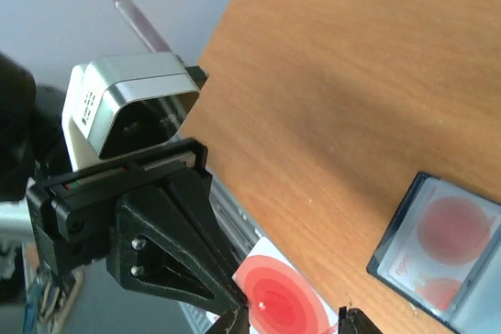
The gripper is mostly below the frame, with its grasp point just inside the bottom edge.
How far apart sideways are the gripper tips and the card holder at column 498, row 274, and in what direction?
Options: 14.6 centimeters right | 14.6 centimeters left
Answer: 14.6 centimeters right
How far should the end effector advance along its axis to be level with the card holder?
Options: 13.5 centimeters | 8.2 centimeters | 4.9 centimeters | 22.5 centimeters
Answer: 13.5 centimeters
How far away from the viewer does the crosswise card sit?
Options: 32.6 centimeters | 7.7 centimeters | 67.3 centimeters | 15.8 centimeters
Answer: 15.8 centimeters
